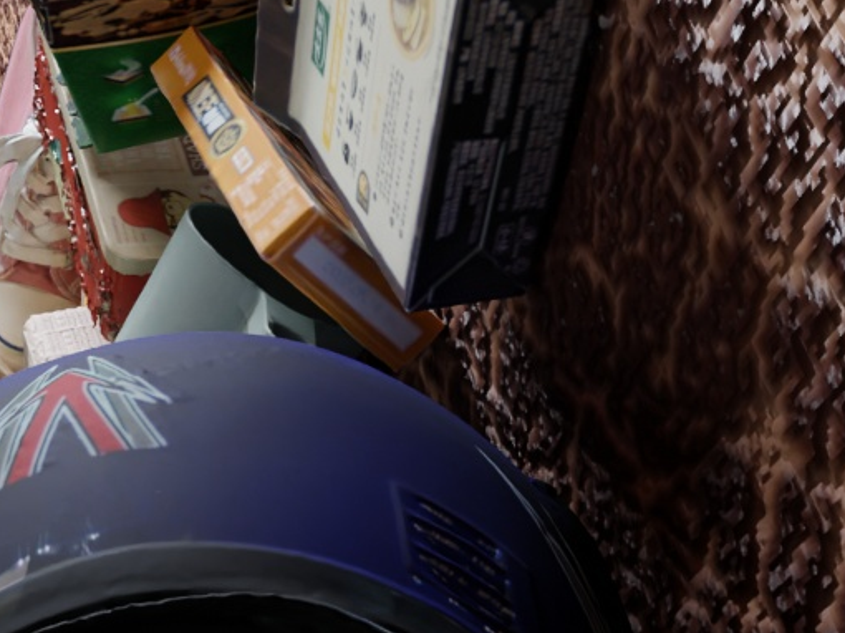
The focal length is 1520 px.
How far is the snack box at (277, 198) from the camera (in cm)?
55.5
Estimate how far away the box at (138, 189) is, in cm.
71.8
